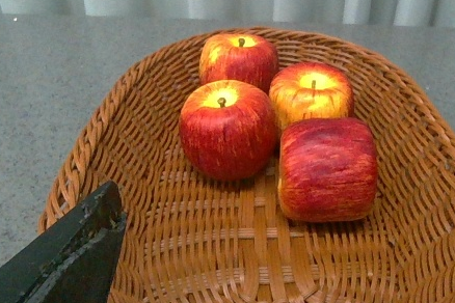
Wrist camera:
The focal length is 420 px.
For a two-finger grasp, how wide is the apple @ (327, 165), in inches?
2.3
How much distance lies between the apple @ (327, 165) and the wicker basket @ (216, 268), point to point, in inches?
3.6
